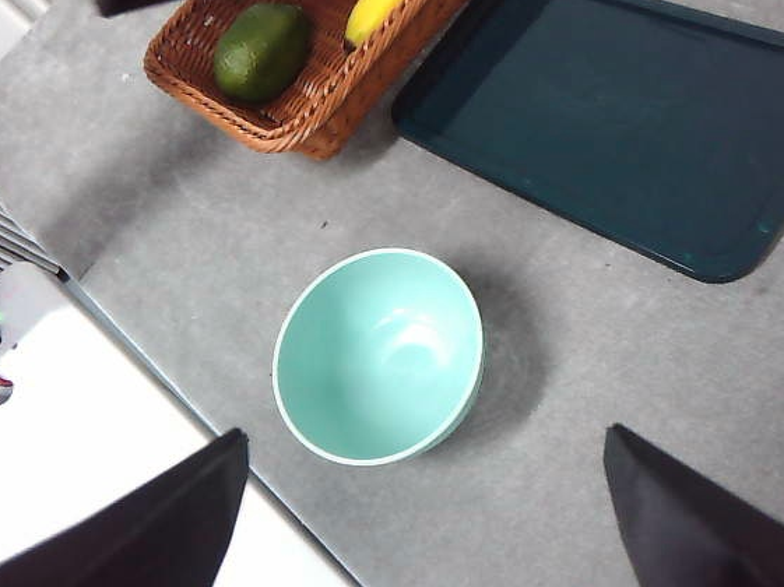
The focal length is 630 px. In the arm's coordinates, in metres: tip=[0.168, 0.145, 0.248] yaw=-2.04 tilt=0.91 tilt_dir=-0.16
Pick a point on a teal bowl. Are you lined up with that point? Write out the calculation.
Teal bowl: pixel (379, 347)
Going straight down, the gripper lands at: (589, 556)
Gap right in the picture ≈ -0.114 m
Gap up in the picture ≈ 0.121 m
Picture right, in the arm's axes = (cos(yaw), sin(yaw)) = (cos(-2.04), sin(-2.04)) = (-0.452, -0.892)
Picture up, in the arm's axes = (-sin(yaw), cos(yaw)) = (0.892, -0.452)
Move = gap right × picture right + gap up × picture up = -0.114 × (-0.452, -0.892) + 0.121 × (0.892, -0.452) = (0.159, 0.047) m
Target = tip + move = (0.168, 0.145) + (0.159, 0.047) = (0.327, 0.192) m
Distance to move = √(0.159² + 0.047²) = 0.166 m
Lined up (within 0.02 m)? 0.166 ≥ 0.02, so no
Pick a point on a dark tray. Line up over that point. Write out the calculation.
Dark tray: pixel (674, 129)
Going straight down, the gripper lands at: (589, 556)
Gap right in the picture ≈ 0.077 m
Gap up in the picture ≈ 0.237 m
Picture right, in the arm's axes = (cos(yaw), sin(yaw)) = (cos(-2.04), sin(-2.04)) = (-0.452, -0.892)
Picture up, in the arm's axes = (-sin(yaw), cos(yaw)) = (0.892, -0.452)
Move = gap right × picture right + gap up × picture up = 0.077 × (-0.452, -0.892) + 0.237 × (0.892, -0.452) = (0.177, -0.176) m
Target = tip + move = (0.168, 0.145) + (0.177, -0.176) = (0.345, -0.031) m
Distance to move = √(0.177² + (-0.176)²) = 0.250 m
Lined up to begin with (within 0.02 m)? 0.250 ≥ 0.02, so no
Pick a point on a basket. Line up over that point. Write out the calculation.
Basket: pixel (313, 116)
Going straight down, the gripper lands at: (589, 556)
Gap right in the picture ≈ -0.136 m
Gap up in the picture ≈ 0.258 m
Picture right, in the arm's axes = (cos(yaw), sin(yaw)) = (cos(-2.04), sin(-2.04)) = (-0.452, -0.892)
Picture up, in the arm's axes = (-sin(yaw), cos(yaw)) = (0.892, -0.452)
Move = gap right × picture right + gap up × picture up = -0.136 × (-0.452, -0.892) + 0.258 × (0.892, -0.452) = (0.292, 0.005) m
Target = tip + move = (0.168, 0.145) + (0.292, 0.005) = (0.460, 0.150) m
Distance to move = √(0.292² + 0.005²) = 0.292 m
Lined up to begin with (within 0.02 m)? 0.292 ≥ 0.02, so no
